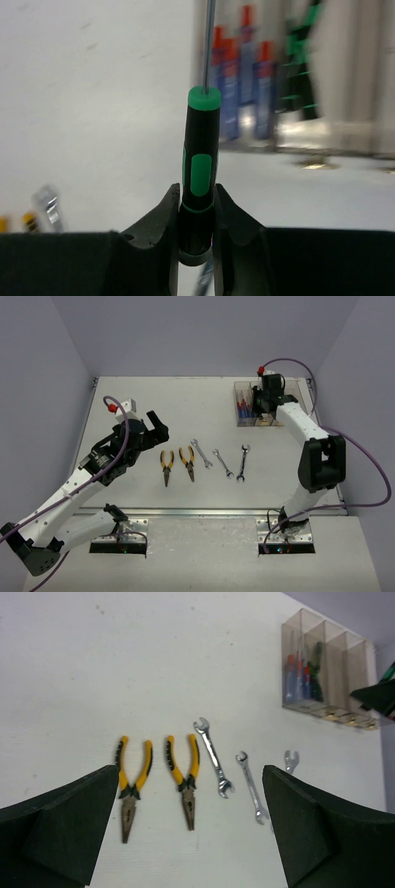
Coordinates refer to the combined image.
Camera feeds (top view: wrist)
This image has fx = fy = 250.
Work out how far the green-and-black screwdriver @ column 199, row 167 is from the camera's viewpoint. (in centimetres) 9.9 centimetres
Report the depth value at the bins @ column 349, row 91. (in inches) 10.5 inches
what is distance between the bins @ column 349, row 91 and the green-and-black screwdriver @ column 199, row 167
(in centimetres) 24.3 centimetres
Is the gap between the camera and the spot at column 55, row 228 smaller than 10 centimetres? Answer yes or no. no
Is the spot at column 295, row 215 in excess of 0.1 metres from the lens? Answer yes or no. yes
